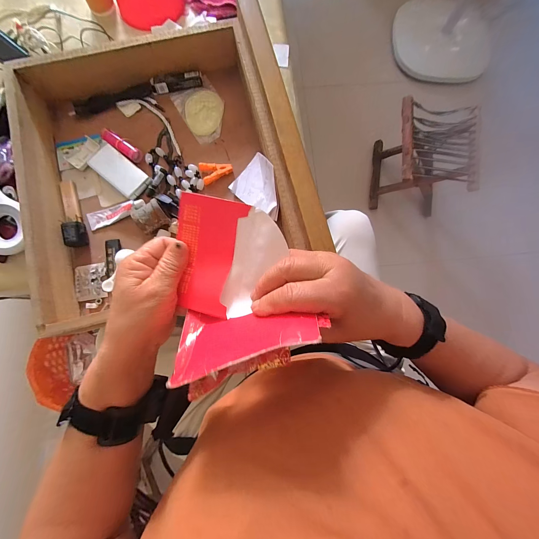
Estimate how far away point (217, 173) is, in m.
0.430
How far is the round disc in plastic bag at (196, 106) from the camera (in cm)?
46.5
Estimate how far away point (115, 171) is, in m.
0.427
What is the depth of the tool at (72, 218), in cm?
41.9
